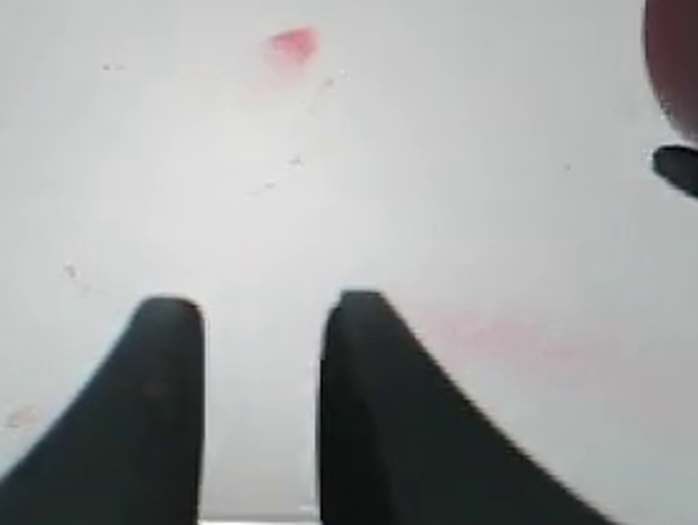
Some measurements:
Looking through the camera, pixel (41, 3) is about 13.7 inches away.
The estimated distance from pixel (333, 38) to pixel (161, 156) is 3.4 inches.
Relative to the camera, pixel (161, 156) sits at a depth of 13.6 inches.
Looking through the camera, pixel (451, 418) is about 3.7 inches away.
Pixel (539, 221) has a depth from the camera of 16.2 inches.
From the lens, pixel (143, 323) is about 4.1 inches away.
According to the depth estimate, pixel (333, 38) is 15.8 inches from the camera.
